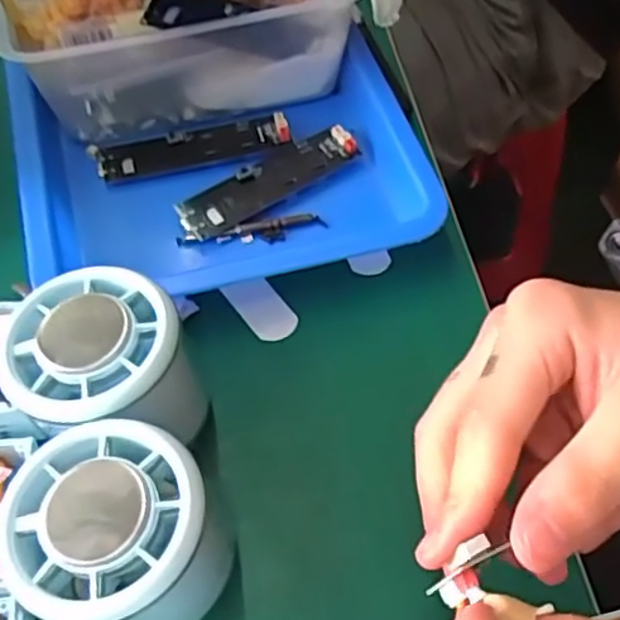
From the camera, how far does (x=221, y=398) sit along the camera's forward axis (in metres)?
0.298

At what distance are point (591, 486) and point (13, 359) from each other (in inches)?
7.15

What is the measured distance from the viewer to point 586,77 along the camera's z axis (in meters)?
0.741

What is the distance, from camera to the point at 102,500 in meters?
0.209

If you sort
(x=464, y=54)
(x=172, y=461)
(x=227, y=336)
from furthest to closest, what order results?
(x=464, y=54) > (x=227, y=336) > (x=172, y=461)

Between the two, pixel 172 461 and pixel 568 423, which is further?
pixel 568 423

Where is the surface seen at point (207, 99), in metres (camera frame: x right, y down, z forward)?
(-0.049, -0.102, 0.364)

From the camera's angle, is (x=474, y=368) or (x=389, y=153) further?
(x=389, y=153)

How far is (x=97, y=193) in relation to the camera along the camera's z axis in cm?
35.4

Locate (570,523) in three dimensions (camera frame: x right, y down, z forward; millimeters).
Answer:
(70, 58, 195)

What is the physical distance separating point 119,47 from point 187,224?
0.255 ft

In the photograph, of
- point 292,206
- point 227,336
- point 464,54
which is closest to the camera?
point 227,336

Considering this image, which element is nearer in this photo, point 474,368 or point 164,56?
point 474,368

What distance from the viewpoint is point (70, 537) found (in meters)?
0.205

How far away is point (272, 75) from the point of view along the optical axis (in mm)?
363

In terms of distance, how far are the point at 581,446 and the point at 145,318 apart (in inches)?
5.82

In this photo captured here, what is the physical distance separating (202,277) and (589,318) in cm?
15.1

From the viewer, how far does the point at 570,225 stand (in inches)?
52.51

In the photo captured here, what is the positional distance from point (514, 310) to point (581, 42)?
1.915ft

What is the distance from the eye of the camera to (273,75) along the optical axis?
1.192ft

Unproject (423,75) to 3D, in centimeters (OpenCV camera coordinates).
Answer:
(10.2, -20.8, 65.5)

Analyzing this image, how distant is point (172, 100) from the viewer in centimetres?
36.0

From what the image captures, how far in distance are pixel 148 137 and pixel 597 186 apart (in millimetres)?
1127
